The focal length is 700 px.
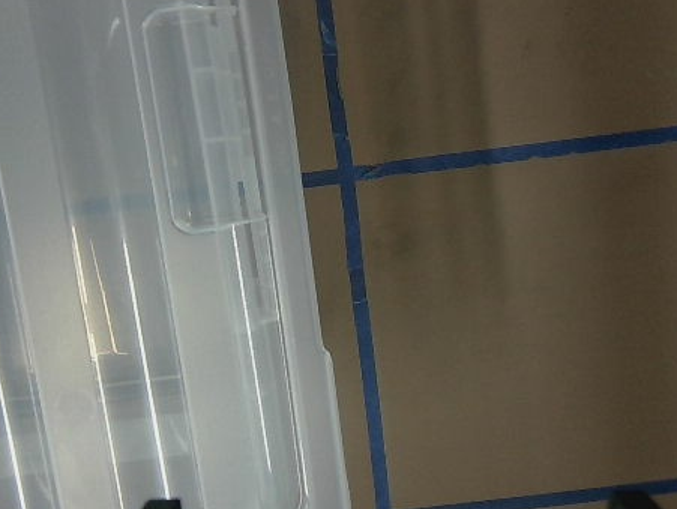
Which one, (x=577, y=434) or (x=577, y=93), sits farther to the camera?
(x=577, y=434)

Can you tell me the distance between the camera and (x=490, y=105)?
0.45 metres

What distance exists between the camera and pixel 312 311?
0.30 metres

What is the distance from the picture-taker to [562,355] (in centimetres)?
47.0

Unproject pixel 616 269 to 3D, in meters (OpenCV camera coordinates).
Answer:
(0.184, 0.010, 0.463)

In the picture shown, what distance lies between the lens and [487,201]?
45.7cm

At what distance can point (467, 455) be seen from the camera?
48.0 centimetres

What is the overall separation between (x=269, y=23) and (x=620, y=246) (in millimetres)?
289

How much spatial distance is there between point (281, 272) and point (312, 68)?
0.650 ft

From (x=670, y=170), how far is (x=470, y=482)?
0.814 feet

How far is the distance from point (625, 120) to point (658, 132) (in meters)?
0.02

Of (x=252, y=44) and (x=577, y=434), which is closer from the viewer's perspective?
(x=252, y=44)

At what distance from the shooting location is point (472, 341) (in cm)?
46.9

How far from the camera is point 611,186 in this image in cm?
45.6

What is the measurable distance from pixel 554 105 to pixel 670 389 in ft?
0.68

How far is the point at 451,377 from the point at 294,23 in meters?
0.25

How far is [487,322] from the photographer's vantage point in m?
0.47

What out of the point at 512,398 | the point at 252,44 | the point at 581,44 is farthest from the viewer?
the point at 512,398

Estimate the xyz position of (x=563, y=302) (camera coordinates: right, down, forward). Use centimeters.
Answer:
(15.0, 3.2, 46.6)

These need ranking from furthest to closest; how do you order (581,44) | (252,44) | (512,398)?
(512,398) > (581,44) > (252,44)

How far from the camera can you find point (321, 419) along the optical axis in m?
0.30

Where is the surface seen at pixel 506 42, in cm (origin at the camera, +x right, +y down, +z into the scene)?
(10.7, -13.5, 44.5)

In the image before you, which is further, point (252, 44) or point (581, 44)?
point (581, 44)
